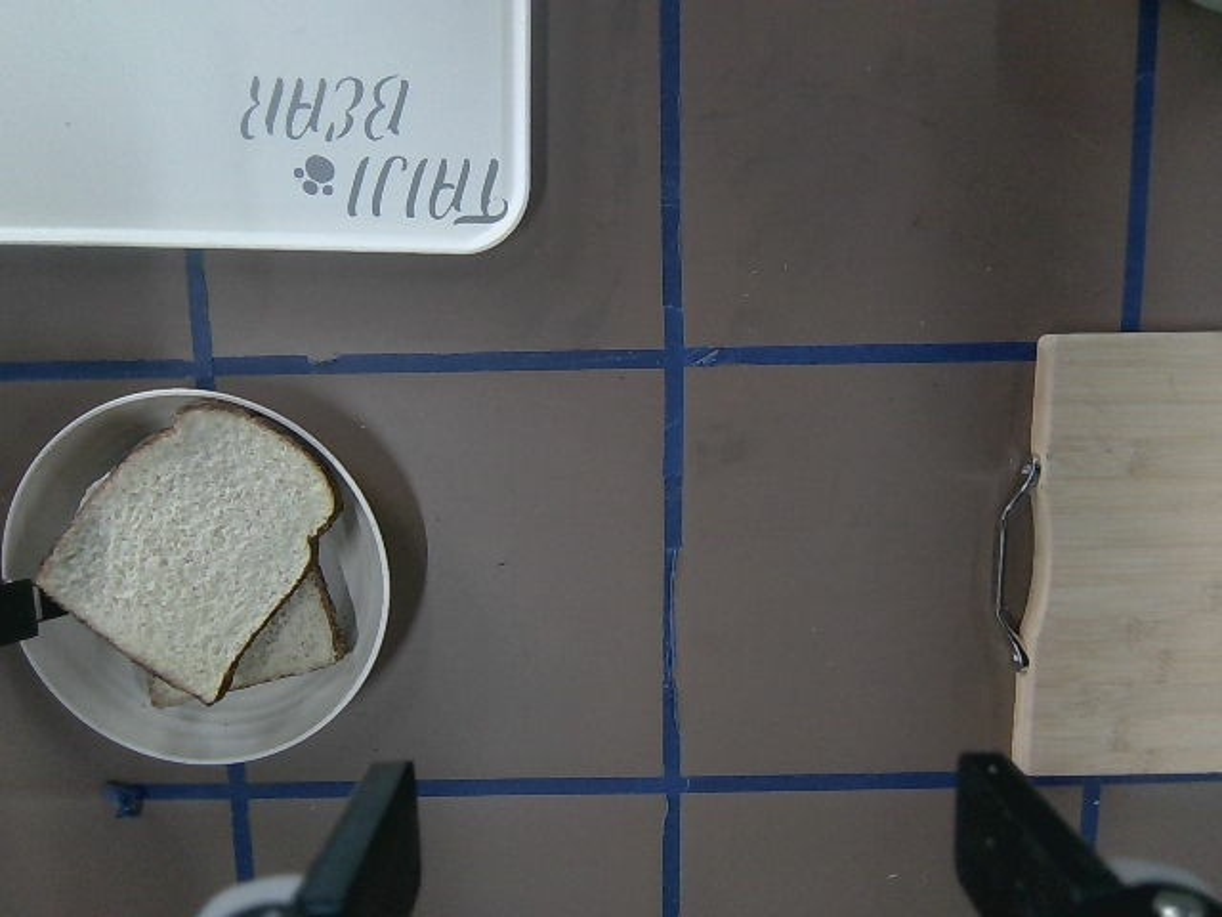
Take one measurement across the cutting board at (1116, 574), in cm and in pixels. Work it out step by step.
True size ≈ 23.6 cm
Endpoints: (1116, 335), (1116, 772)
Size in pixels = 772 - 335 = 437 px
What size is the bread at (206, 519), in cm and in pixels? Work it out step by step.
True size ≈ 13.0 cm
Endpoints: (118, 647), (272, 426)
Size in pixels = √((272 - 118)² + (647 - 426)²) = 269 px
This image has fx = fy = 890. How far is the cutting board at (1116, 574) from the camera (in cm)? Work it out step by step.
Depth = focal length × true size / size in pixels = 890 × 23.6 / 437 = 48.1 cm
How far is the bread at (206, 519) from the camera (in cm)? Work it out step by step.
Depth = focal length × true size / size in pixels = 890 × 13.0 / 269 = 43.0 cm
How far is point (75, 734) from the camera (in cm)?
49.6
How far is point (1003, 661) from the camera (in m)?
0.49
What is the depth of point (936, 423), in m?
0.47
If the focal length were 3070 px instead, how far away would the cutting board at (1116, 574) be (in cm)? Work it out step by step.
Depth = focal length × true size / size in pixels = 3070 × 23.6 / 437 = 165.8 cm
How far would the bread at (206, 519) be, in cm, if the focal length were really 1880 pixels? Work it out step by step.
Depth = focal length × true size / size in pixels = 1880 × 13.0 / 269 = 90.9 cm
